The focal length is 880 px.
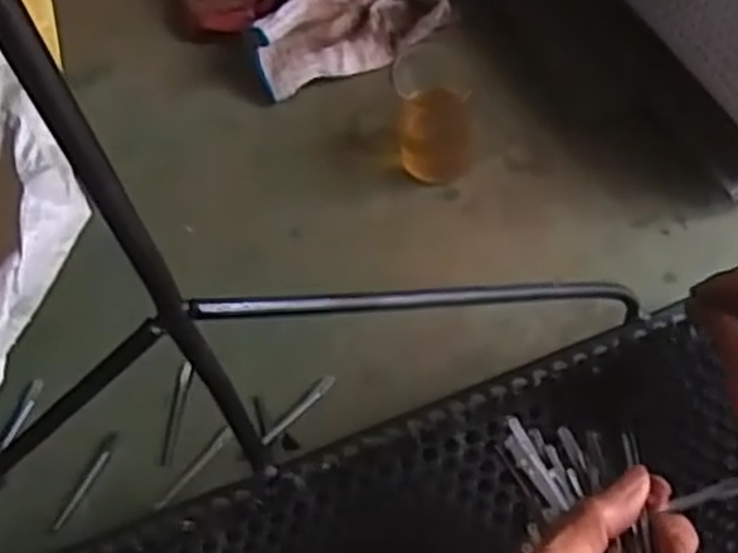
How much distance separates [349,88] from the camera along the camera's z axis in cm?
67.5

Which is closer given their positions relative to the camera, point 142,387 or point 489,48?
point 142,387

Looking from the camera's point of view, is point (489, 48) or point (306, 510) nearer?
point (306, 510)

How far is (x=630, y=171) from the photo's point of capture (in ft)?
1.959

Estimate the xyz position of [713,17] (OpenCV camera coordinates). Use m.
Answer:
(0.224, -0.168, 0.573)

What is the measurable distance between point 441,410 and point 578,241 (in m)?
0.194

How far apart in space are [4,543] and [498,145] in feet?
1.354

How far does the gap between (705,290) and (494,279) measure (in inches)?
7.39

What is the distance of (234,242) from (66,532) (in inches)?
8.34

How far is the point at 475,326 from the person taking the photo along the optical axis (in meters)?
0.549

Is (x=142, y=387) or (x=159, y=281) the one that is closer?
(x=159, y=281)

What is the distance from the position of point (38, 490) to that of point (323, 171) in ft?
0.924

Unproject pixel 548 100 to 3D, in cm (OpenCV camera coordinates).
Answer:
(12.9, -12.6, 63.3)

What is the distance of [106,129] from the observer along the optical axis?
662 millimetres

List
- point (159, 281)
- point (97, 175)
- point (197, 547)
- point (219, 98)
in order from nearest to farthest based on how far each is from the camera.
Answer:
1. point (97, 175)
2. point (159, 281)
3. point (197, 547)
4. point (219, 98)

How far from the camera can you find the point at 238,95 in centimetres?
69.0

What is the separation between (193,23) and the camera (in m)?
0.726

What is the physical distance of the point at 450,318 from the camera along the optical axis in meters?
0.550

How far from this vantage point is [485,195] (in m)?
0.614

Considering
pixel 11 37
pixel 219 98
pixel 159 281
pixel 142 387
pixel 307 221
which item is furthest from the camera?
pixel 219 98

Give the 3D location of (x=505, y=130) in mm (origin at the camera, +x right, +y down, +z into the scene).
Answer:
(99, -105, 640)

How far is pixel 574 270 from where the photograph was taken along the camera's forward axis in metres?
0.583

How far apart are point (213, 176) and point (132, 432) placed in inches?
7.52
